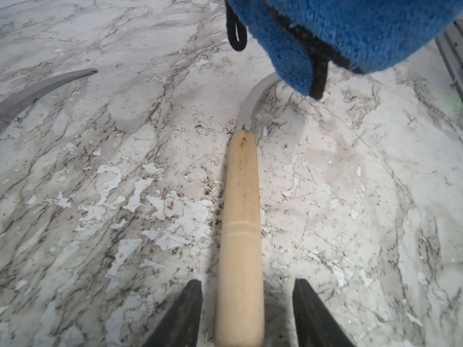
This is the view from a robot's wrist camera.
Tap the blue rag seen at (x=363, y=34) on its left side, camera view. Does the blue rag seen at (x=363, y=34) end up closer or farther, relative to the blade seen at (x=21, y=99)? farther
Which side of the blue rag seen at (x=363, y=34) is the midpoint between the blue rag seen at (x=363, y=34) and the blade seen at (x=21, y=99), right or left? left
